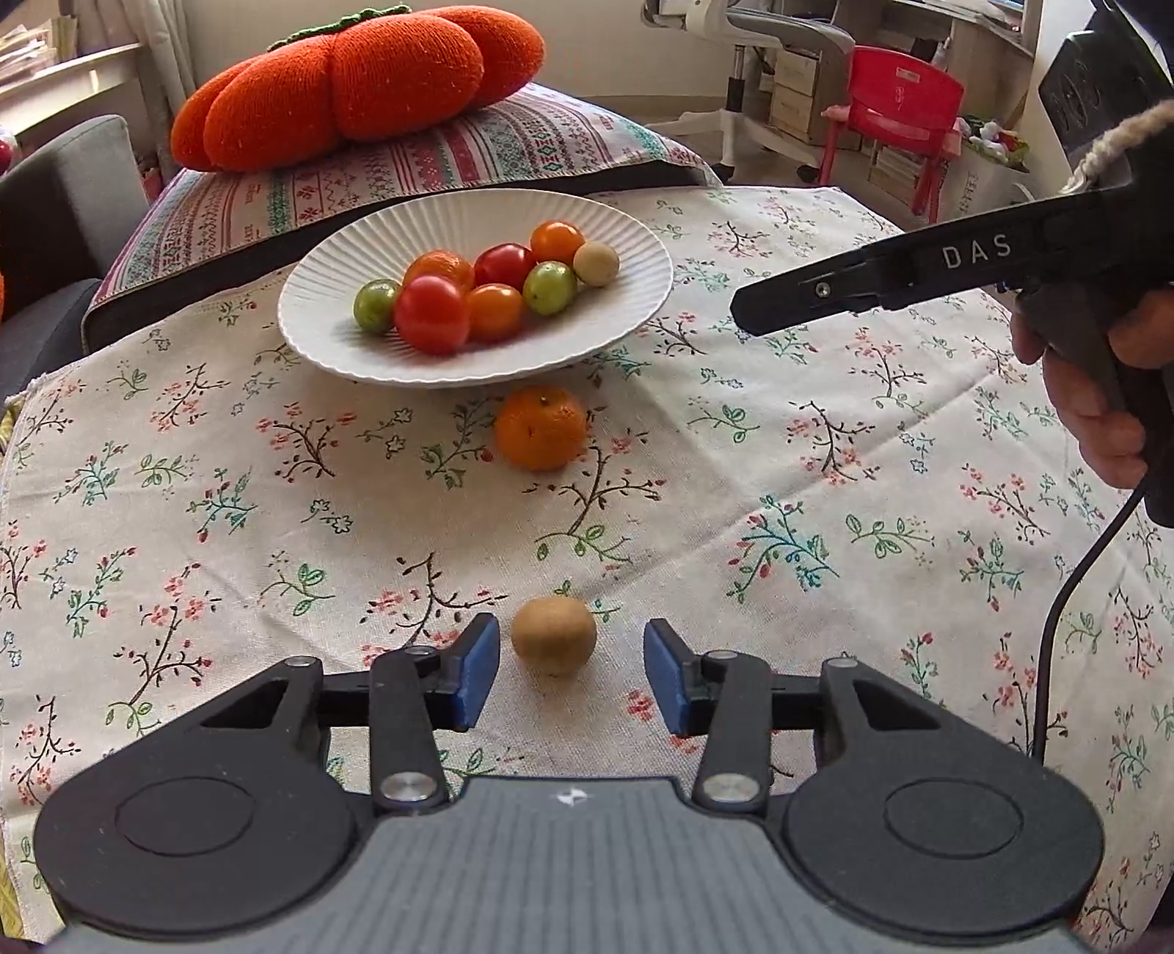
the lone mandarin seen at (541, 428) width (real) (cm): 3.9
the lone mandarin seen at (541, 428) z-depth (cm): 21.5
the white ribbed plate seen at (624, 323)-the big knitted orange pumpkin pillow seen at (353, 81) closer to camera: white ribbed plate
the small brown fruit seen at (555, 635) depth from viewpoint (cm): 15.9
